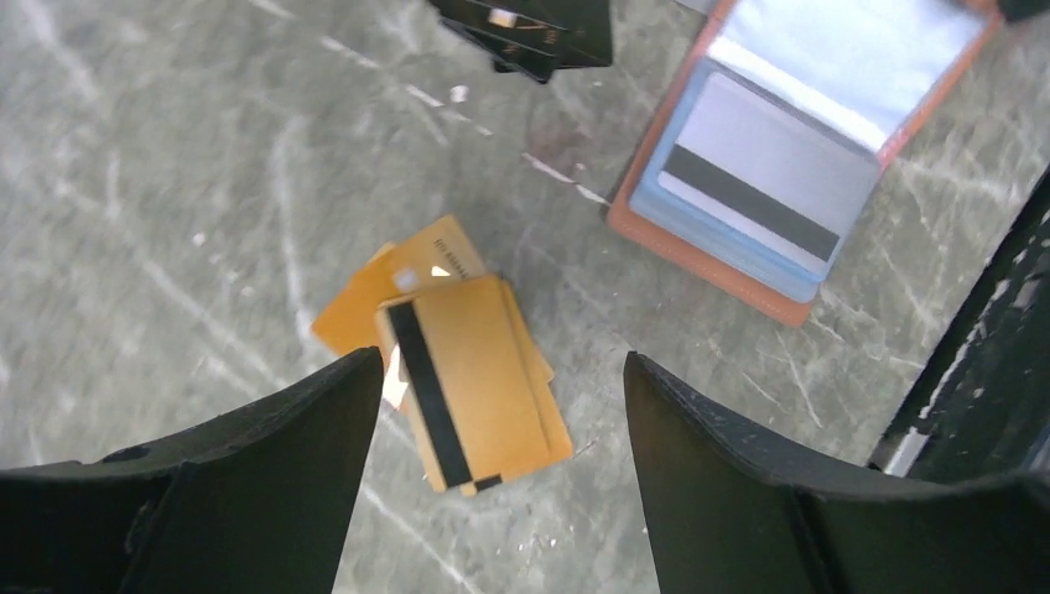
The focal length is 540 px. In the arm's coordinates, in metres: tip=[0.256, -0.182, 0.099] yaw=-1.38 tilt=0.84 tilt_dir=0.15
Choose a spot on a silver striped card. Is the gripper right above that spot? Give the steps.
Silver striped card: pixel (762, 173)
Where the gripper would land: (502, 330)
Error right in the image ≈ 0.113 m
Error up in the image ≈ 0.069 m
Image right, in the arm's axes = (cos(yaw), sin(yaw)) = (cos(-1.38), sin(-1.38)) = (0.190, -0.982)
Image up, in the arm's axes = (-sin(yaw), cos(yaw)) = (0.982, 0.190)
Move = error right * image right + error up * image up = 0.113 * (0.190, -0.982) + 0.069 * (0.982, 0.190) = (0.089, -0.098) m
Target = tip + move = (0.256, -0.182) + (0.089, -0.098) = (0.345, -0.280) m
Distance to move = sqrt(0.089^2 + (-0.098)^2) = 0.132 m
Lined up (within 0.02 m)? 0.132 >= 0.02, so no
